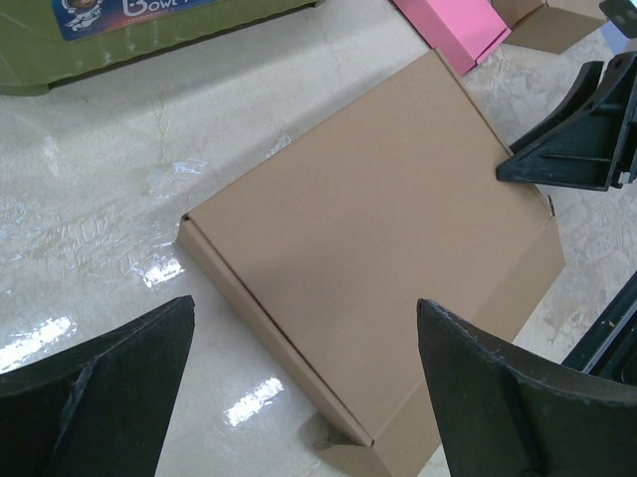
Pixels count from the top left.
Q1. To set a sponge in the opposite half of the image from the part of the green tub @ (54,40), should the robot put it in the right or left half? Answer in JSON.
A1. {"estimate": "right"}

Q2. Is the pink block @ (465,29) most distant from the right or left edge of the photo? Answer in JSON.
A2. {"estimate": "left"}

